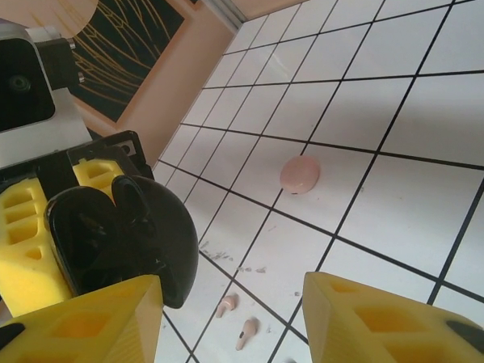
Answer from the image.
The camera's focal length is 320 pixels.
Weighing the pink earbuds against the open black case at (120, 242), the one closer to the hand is the open black case.
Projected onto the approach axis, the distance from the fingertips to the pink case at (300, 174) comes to 272 millimeters.
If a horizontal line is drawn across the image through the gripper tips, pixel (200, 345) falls below it.
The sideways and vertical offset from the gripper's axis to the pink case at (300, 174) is 86 millimeters to the right and 100 millimeters down.
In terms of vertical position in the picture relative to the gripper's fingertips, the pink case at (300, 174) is further up.
